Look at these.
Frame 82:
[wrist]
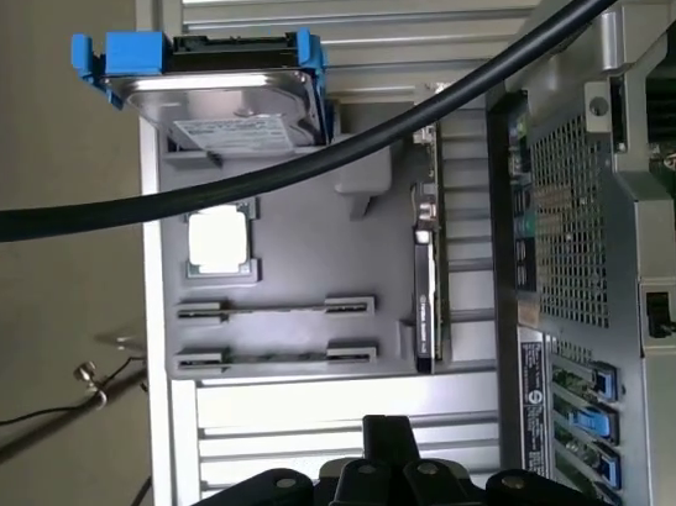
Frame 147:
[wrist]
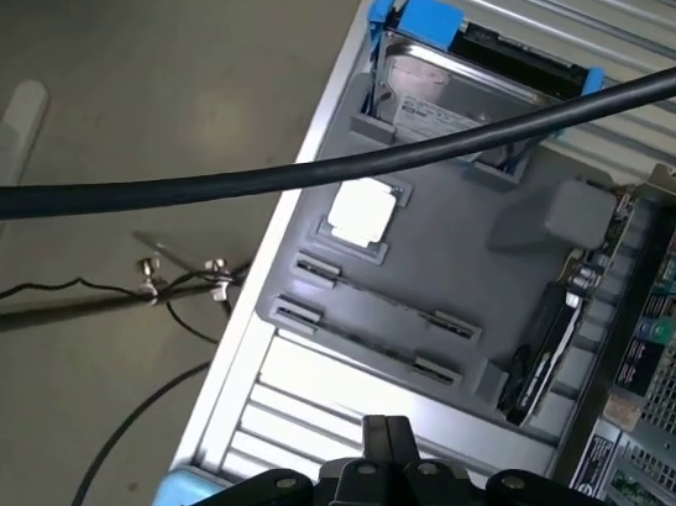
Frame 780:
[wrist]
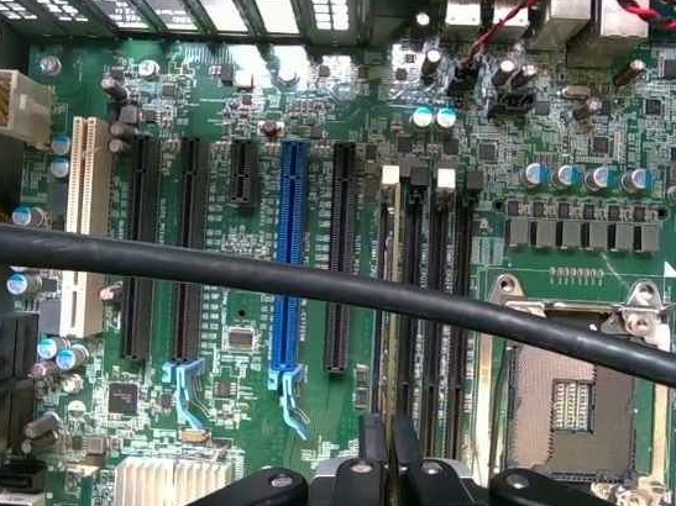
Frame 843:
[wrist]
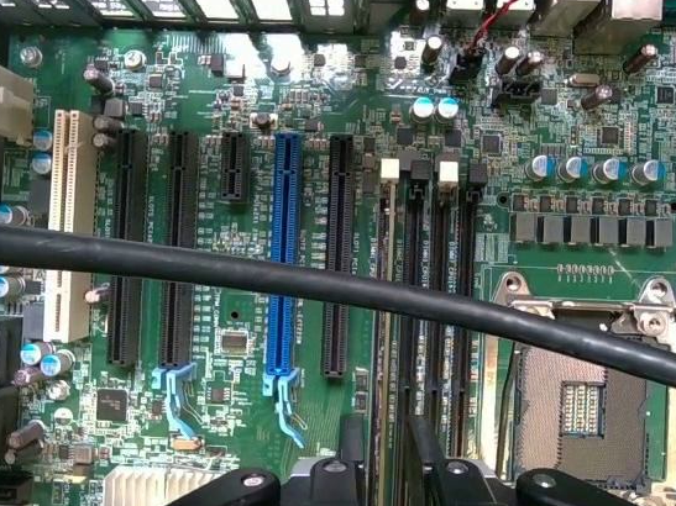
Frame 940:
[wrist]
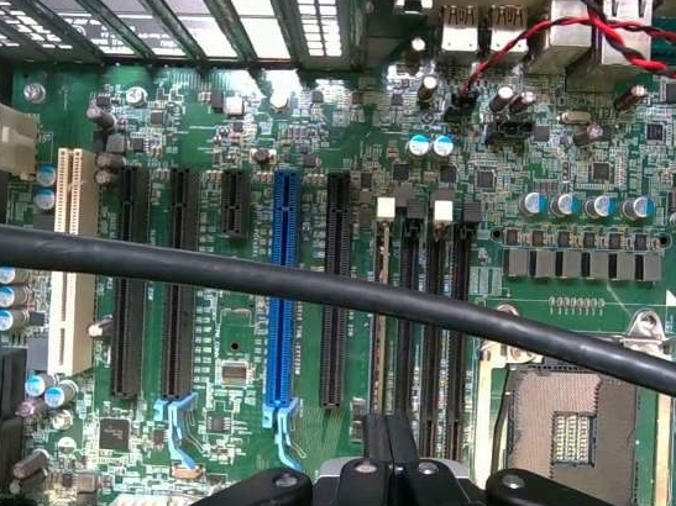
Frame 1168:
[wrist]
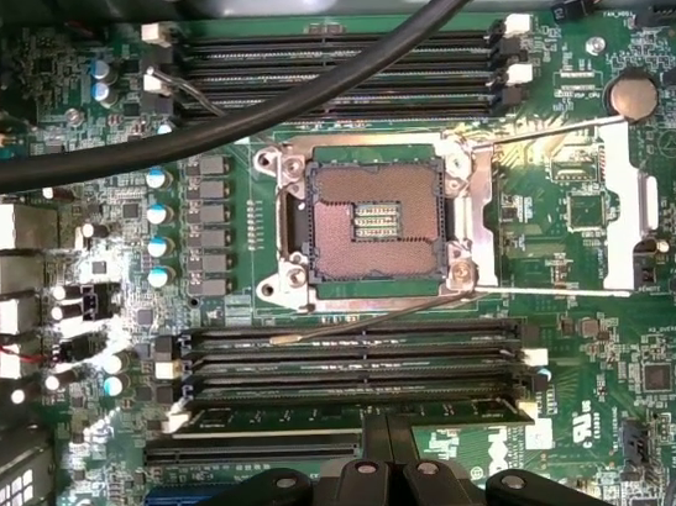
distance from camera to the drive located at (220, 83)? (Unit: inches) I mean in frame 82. I'd say 9.1 inches.
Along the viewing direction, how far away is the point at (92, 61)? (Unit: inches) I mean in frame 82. Somewhere near 8.8 inches.
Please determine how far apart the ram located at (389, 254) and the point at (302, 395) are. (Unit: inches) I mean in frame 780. They're about 2.7 inches apart.
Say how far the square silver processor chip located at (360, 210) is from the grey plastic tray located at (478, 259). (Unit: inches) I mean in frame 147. Roughly 3.9 inches.
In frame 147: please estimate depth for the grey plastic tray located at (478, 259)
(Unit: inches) The depth is 14.5 inches.
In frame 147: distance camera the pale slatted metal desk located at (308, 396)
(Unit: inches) Estimated at 15.0 inches.
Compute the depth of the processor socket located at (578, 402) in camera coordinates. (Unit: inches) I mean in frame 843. 7.2 inches, roughly.
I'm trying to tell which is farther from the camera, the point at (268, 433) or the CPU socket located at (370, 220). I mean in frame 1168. It would be the CPU socket located at (370, 220).
